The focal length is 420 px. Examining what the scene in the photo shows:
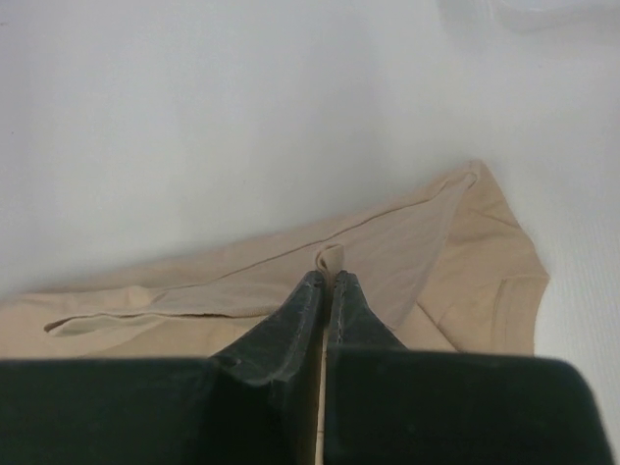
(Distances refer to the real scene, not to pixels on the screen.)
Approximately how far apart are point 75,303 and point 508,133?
1.346 feet

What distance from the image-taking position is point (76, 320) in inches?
15.92

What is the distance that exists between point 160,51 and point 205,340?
0.27 meters

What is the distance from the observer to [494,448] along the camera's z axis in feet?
0.09

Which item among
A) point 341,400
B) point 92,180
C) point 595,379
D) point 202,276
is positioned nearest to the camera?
point 341,400

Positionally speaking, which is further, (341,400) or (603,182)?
(603,182)

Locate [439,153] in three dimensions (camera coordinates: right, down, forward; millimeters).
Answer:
(106, -64, 333)

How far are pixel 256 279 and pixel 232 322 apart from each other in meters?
0.04

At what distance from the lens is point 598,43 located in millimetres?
305

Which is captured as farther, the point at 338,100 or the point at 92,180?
the point at 92,180

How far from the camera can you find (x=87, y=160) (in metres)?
0.42

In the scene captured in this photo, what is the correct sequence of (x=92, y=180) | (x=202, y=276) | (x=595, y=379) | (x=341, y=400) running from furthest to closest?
(x=92, y=180), (x=202, y=276), (x=595, y=379), (x=341, y=400)

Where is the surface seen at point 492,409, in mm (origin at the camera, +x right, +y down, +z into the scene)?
(14, 13, 30)

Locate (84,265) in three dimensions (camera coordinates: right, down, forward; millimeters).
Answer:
(-214, 31, 416)

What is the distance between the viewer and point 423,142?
1.106ft

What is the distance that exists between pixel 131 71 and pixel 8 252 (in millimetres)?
220

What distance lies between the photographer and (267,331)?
0.09 meters

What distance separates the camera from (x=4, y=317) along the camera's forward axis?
1.405 feet

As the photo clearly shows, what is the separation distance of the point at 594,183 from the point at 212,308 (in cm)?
32.2

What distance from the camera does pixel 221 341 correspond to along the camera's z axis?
37.1 cm

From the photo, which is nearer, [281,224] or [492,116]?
[492,116]

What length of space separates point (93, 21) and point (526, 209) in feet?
1.43

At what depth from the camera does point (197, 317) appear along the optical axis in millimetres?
375
